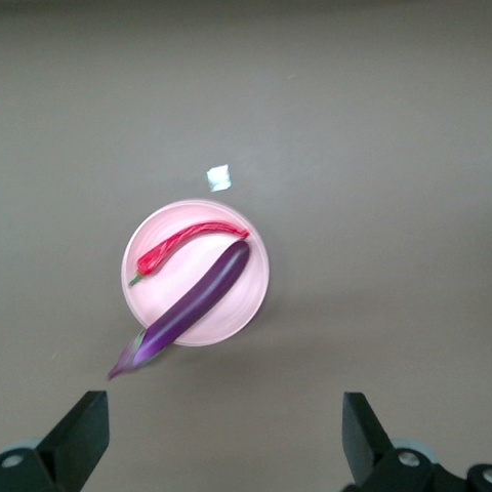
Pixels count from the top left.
Is 50 centimetres more than the distance from the fingertips to the purple eggplant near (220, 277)?

yep

What distance is the chili near (154, 258) from the robot's fingertips? (in cm)

approximately 40.1 centimetres

Operator question: is the pink plate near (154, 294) to the gripper's left in this view?

yep

Measured only along the gripper's pointing direction, how far away from the fingertips is the pink plate? (in cm)

approximately 39.6 centimetres

